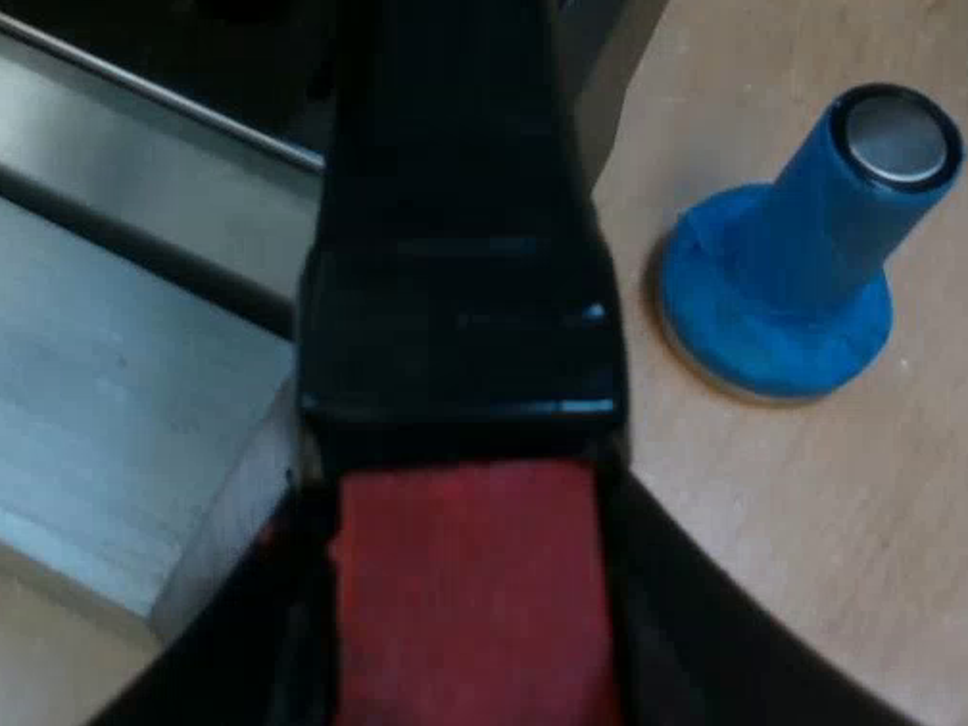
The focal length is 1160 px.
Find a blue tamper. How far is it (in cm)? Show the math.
Position in the image: (774, 302)
Edges: (688, 356), (962, 149)
Size in the image = √((962 − 688)² + (356 − 149)²) = 343 px
Real size ≈ 7.1 cm
Distance = focal length × real size ÷ size in the image = 1160 × 7.1 ÷ 343 = 24.0 cm
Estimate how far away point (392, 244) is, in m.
0.097
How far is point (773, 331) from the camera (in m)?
0.246
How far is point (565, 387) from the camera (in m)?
0.091
